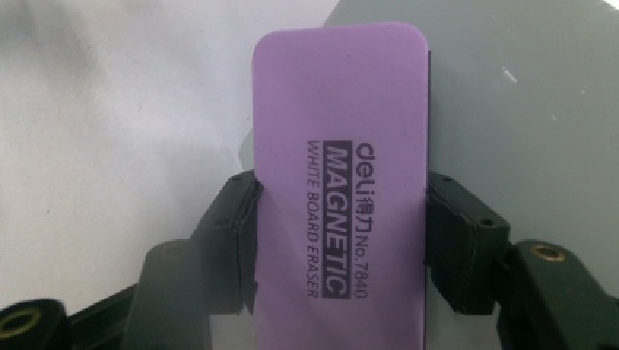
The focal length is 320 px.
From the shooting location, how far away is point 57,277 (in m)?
0.14

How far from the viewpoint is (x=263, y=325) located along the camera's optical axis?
0.309ft

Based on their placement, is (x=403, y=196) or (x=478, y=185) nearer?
(x=403, y=196)

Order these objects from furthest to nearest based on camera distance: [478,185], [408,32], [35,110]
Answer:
[35,110], [478,185], [408,32]

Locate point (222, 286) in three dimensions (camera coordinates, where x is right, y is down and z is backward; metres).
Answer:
(-0.020, 0.026, -0.072)

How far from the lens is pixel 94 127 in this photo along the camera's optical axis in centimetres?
17.9

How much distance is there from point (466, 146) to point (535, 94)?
0.085 feet

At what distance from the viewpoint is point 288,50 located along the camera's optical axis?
0.09 m

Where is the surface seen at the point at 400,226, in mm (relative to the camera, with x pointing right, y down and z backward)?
(25, 14, -87)

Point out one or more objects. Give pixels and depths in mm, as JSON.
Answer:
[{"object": "purple magnetic whiteboard eraser", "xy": [339, 197], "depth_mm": 88}]

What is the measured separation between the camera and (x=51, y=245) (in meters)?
0.14

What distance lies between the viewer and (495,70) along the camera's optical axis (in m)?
0.11

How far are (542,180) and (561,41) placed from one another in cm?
4.3

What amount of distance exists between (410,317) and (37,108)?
0.707ft

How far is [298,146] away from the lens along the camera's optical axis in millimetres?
89

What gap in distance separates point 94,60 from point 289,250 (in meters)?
0.20

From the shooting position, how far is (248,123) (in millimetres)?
208

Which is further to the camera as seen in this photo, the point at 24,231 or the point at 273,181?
the point at 24,231
